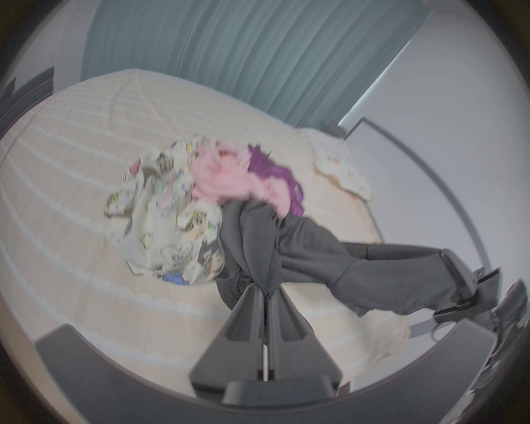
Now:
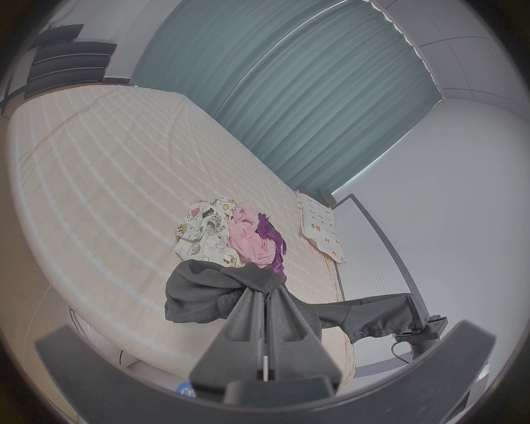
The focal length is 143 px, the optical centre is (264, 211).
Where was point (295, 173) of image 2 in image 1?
[290, 109]
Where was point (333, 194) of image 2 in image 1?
[340, 124]
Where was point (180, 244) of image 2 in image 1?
[112, 226]
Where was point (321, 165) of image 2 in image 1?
[318, 93]
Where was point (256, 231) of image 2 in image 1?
[249, 169]
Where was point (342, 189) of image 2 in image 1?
[351, 115]
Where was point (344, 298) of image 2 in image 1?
[384, 242]
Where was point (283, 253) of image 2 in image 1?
[301, 199]
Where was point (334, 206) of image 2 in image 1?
[346, 136]
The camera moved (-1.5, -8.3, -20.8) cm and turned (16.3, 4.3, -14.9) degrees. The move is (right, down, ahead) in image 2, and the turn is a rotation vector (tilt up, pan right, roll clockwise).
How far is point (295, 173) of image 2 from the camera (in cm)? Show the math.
Same point in image 1: (290, 109)
Lens distortion: too large to triangulate
Depth by eye ≈ 171.2 cm
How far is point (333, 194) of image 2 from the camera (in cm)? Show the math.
Same point in image 1: (340, 124)
Lens distortion: too large to triangulate
Depth by eye ≈ 171.6 cm
